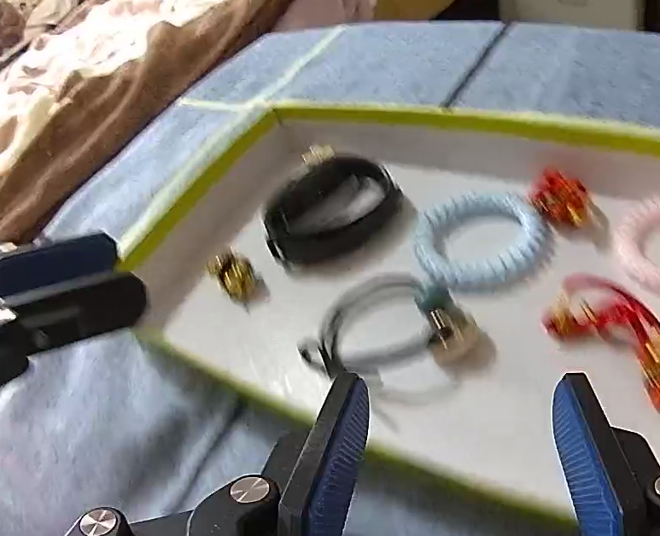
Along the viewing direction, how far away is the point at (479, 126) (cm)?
23 cm, roughly.
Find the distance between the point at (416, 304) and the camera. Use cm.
Roughly 20 cm from the viewpoint.
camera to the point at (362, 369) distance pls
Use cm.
Maybe 19 cm.
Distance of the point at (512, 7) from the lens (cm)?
Roughly 122 cm.
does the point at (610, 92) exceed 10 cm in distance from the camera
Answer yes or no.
yes
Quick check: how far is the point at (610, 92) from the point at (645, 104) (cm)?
That's roughly 2 cm.
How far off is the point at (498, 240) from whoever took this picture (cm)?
About 21 cm.
